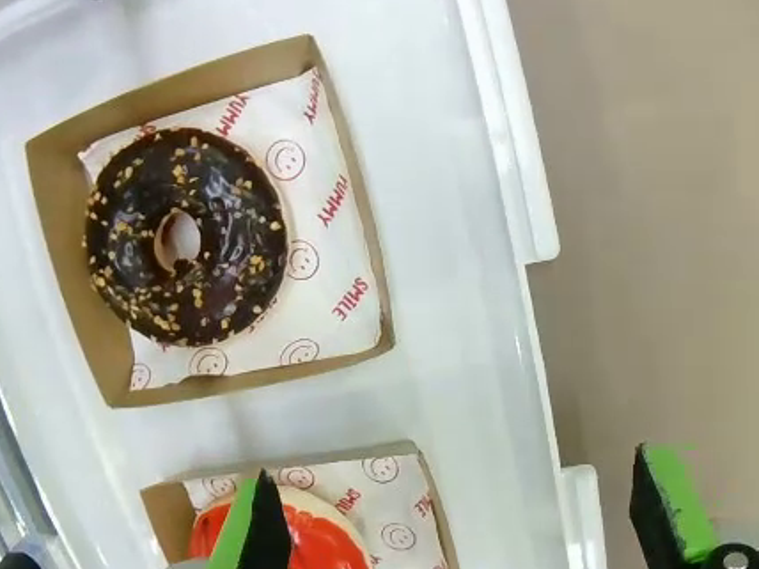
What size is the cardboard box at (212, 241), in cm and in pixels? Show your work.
Actual size ≈ 13.8 cm
Edges: (166, 78), (254, 385)
Size in pixels = √((254 - 166)² + (385 - 78)²) = 319 px
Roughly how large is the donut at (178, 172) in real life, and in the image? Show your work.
Actual size ≈ 9.2 cm
Edges: (186, 128), (186, 344)
Size in pixels = 344 - 128 = 216 px
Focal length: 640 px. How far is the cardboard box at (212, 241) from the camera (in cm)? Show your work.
Distance = focal length × actual size / size in pixels = 640 × 13.8 / 319 = 27.7 cm
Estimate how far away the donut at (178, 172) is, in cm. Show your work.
Distance = focal length × actual size / size in pixels = 640 × 9.2 / 216 = 27.3 cm
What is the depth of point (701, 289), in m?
0.279
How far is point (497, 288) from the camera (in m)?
0.276
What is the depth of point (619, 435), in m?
0.298
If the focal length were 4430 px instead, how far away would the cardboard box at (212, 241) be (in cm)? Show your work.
Distance = focal length × actual size / size in pixels = 4430 × 13.8 / 319 = 191.6 cm
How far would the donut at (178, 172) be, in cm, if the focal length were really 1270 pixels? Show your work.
Distance = focal length × actual size / size in pixels = 1270 × 9.2 / 216 = 54.1 cm
